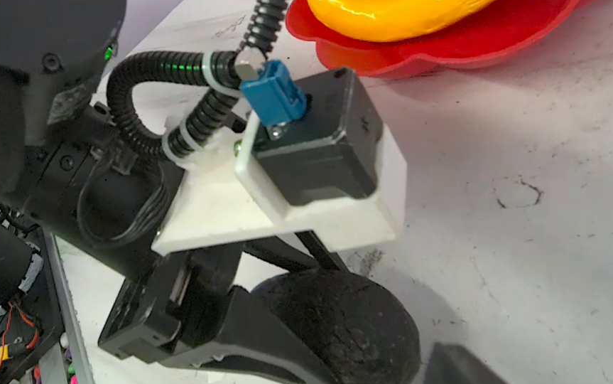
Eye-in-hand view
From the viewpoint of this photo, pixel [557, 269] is 10.5 inches away.
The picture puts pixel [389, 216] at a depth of 6.0 inches.
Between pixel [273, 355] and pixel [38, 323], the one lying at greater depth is pixel [38, 323].
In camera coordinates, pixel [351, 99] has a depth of 5.6 inches.
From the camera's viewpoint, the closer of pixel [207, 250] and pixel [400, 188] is pixel [400, 188].
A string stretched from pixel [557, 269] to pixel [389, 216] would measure 5.8 inches.
